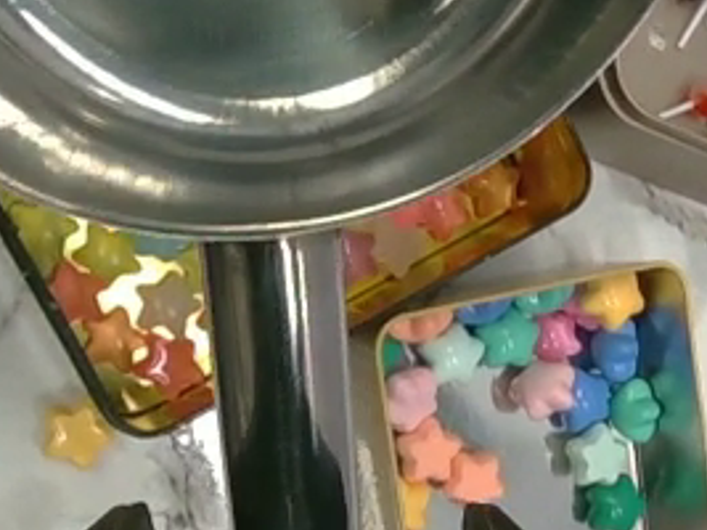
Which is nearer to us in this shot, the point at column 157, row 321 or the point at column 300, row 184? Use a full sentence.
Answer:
In the comparison between the point at column 157, row 321 and the point at column 300, row 184, the closer to the camera is the point at column 300, row 184.
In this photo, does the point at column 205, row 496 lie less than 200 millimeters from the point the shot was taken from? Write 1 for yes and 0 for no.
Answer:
0
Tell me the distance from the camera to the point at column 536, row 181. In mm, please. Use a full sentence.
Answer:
The point at column 536, row 181 sits 346 millimeters from the camera.
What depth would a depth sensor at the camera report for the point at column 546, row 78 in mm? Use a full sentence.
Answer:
The z-distance from the camera to the point at column 546, row 78 is 131 millimeters.
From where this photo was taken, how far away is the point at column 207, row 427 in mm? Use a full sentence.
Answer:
Relative to the camera, the point at column 207, row 427 sits at a depth of 352 millimeters.
